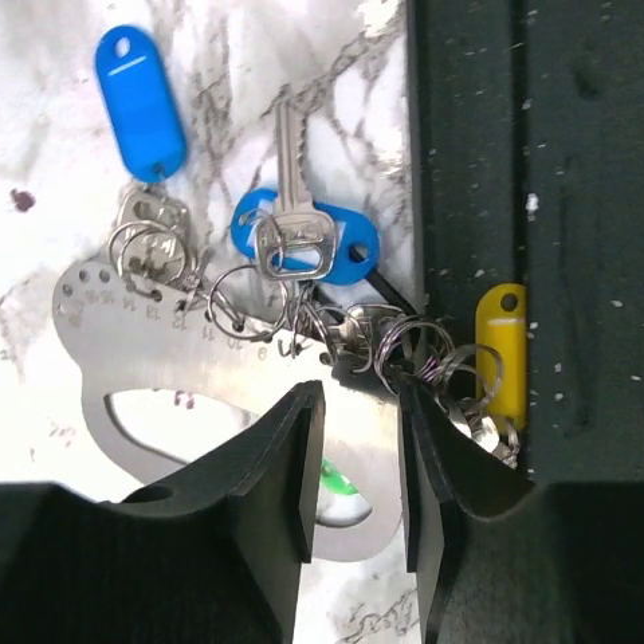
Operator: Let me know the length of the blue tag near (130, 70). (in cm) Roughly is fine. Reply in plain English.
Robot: around 5 centimeters
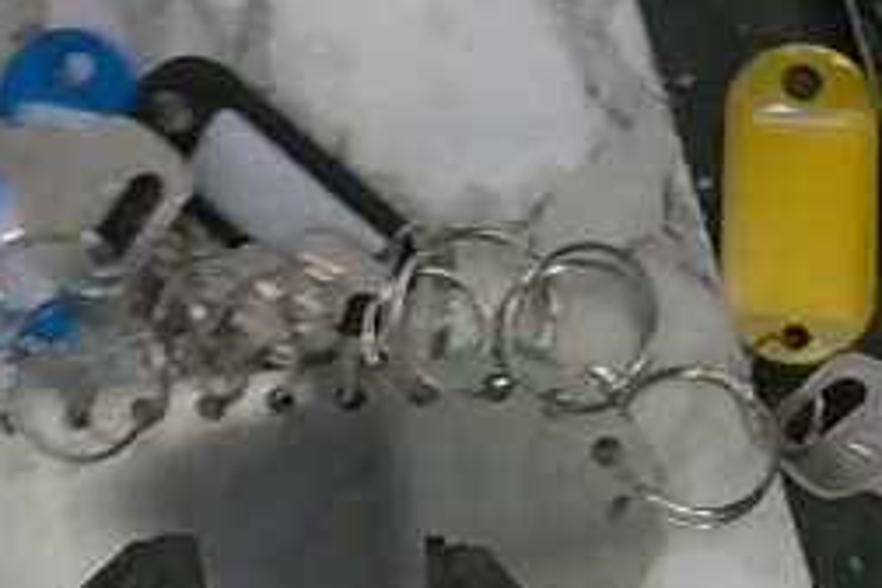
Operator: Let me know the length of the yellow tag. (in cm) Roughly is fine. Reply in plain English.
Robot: around 5 centimeters
